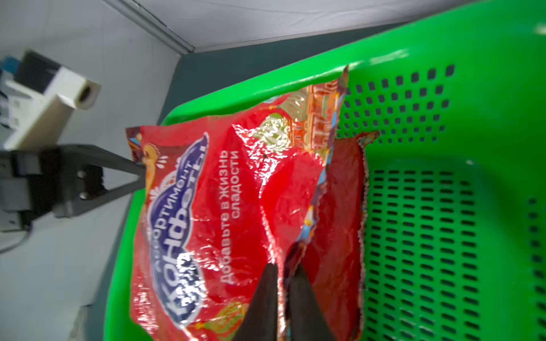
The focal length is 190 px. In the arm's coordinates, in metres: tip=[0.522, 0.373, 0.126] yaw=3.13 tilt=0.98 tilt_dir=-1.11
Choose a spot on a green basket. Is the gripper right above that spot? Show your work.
Green basket: at (448, 77)
Spot straight below the gripper: (311, 272)
Offset right in the picture ≈ 0.090 m
Offset up in the picture ≈ 0.099 m
Picture right, in the arm's axes = (cos(yaw), sin(yaw)) = (cos(3.13), sin(3.13)) = (-1.000, 0.012)
Picture up, in the arm's axes = (-sin(yaw), cos(yaw)) = (-0.012, -1.000)
Move = offset right · picture right + offset up · picture up = 0.090 · (-1.000, 0.012) + 0.099 · (-0.012, -1.000) = (-0.091, -0.098) m
Target = tip + move = (0.522, 0.373) + (-0.091, -0.098) = (0.431, 0.275) m
Distance to move = √((-0.091)² + (-0.098)²) = 0.134 m
Lined up (within 0.02 m)? 0.134 ≥ 0.02, so no
